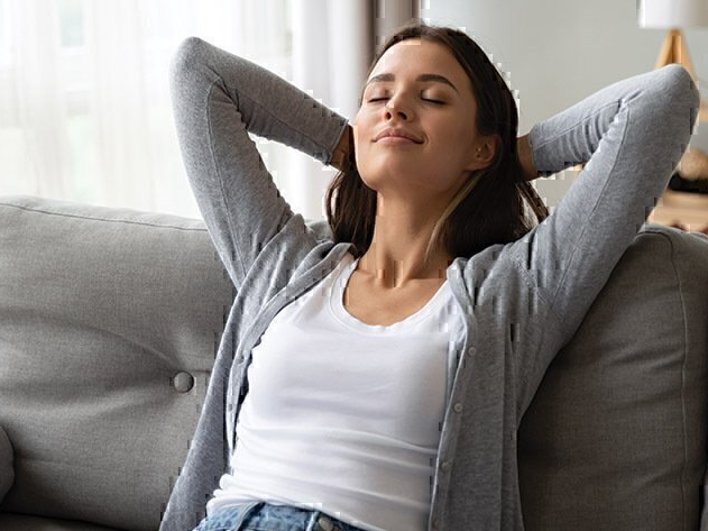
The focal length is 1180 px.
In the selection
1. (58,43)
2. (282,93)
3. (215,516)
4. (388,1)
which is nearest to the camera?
(215,516)

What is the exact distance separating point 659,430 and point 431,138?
50 centimetres

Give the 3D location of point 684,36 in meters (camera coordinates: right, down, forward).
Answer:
(1.07, -0.74, 3.79)

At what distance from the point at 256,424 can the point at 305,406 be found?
89 mm

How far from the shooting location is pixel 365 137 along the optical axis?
1.68 metres

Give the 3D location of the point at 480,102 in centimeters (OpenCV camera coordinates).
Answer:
(18, -23, 170)

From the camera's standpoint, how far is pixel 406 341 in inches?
59.8

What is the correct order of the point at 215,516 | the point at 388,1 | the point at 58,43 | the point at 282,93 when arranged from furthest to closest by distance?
1. the point at 388,1
2. the point at 58,43
3. the point at 282,93
4. the point at 215,516

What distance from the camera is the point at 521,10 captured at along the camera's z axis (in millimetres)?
4026

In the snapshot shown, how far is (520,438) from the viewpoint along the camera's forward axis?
1.58 metres

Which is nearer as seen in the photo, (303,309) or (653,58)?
(303,309)

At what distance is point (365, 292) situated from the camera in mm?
1644

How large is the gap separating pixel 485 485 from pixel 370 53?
92.4 inches

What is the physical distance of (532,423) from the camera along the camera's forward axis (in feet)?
5.15

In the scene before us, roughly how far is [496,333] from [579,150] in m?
0.31

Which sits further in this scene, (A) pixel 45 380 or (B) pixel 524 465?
(A) pixel 45 380

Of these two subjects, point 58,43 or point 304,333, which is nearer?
point 304,333

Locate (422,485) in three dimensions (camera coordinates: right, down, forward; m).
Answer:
(0.09, 0.28, 1.49)

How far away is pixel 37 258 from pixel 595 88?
99.1 inches

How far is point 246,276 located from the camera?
5.63 ft

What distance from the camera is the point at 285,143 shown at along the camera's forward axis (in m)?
1.86

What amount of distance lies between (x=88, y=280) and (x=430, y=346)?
64cm

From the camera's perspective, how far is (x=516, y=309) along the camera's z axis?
5.04 ft
